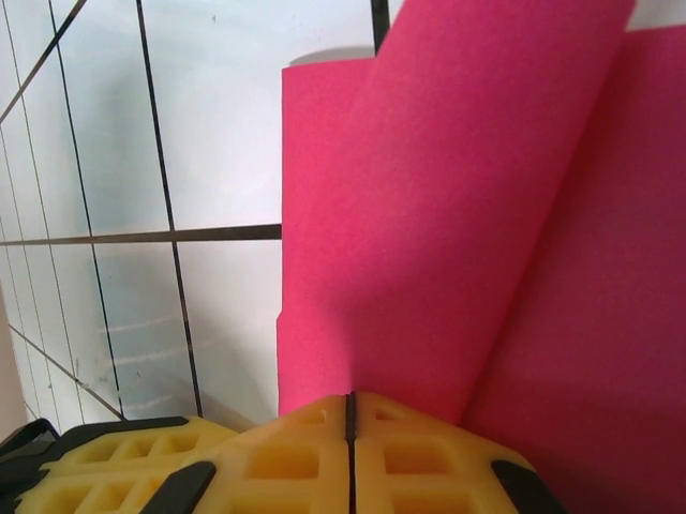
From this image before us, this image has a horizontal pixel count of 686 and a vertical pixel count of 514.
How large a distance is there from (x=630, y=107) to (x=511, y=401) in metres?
0.047

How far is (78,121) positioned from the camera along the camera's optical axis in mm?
204

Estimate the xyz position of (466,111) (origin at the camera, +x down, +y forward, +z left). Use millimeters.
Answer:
(-23, 66, -19)

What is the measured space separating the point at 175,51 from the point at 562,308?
128 millimetres

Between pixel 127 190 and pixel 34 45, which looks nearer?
pixel 127 190

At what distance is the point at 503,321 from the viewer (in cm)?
6.9

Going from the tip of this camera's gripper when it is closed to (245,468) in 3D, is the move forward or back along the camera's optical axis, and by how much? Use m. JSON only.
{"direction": "back", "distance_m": 0.031}

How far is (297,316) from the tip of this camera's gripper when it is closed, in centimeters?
2.7

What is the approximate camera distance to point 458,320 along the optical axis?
7.3 centimetres

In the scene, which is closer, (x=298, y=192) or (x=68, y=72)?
(x=298, y=192)

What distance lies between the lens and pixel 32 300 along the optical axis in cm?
37.6

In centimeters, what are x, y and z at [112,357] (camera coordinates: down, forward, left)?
(5.2, 22.9, 12.6)

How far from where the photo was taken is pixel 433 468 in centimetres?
7.0

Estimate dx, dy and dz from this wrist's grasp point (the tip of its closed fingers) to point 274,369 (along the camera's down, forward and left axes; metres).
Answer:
(-0.004, 0.025, 0.021)

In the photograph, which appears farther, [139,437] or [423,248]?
[139,437]

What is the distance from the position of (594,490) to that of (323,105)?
0.082m

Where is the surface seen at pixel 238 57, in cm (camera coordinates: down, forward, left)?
(-5.2, 10.7, 2.6)

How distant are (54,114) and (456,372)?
259 mm

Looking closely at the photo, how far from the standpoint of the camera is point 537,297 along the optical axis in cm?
6.4

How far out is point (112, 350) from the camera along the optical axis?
0.227 metres

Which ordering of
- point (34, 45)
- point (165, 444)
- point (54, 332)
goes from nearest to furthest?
point (165, 444) → point (34, 45) → point (54, 332)

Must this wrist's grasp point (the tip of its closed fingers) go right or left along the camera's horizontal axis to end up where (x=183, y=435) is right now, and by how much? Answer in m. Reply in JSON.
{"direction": "left", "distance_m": 0.051}

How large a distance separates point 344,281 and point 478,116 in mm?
42

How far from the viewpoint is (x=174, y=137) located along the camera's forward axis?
0.138 metres

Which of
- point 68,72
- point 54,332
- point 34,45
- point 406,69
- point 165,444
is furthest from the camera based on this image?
point 54,332

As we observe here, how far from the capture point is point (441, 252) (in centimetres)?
7.2

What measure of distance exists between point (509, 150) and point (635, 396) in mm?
39
